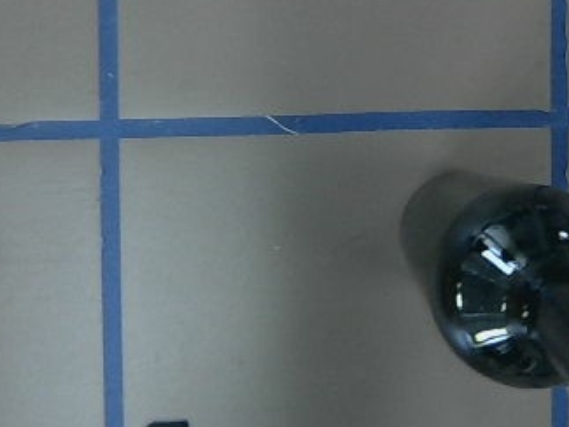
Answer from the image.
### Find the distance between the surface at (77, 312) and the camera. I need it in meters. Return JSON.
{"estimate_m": 0.457}

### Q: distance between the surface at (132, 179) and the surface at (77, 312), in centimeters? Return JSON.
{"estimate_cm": 7.7}

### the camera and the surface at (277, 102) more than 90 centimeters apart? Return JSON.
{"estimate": false}

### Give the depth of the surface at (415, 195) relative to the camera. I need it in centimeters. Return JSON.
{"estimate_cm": 43.7}

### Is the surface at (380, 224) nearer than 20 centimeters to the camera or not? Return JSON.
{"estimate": false}

